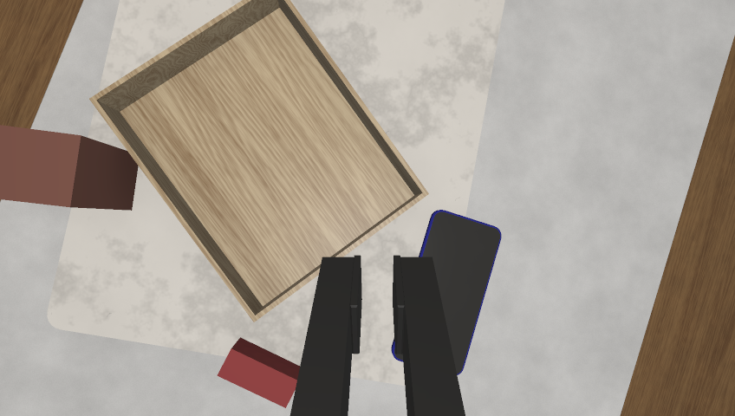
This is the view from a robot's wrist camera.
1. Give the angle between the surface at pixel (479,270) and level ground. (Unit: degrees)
0
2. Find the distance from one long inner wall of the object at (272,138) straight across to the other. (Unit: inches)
7
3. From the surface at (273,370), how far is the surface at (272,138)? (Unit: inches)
8
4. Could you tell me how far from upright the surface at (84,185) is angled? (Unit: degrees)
0
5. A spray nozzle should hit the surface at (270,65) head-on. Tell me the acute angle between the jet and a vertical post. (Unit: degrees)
0
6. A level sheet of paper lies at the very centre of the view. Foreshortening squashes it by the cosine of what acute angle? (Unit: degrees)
5
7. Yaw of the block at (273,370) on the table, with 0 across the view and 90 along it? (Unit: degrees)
27
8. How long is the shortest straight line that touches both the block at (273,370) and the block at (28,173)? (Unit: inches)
6
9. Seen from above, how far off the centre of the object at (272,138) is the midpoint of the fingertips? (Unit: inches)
5
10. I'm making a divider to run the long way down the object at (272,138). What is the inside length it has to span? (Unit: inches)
9
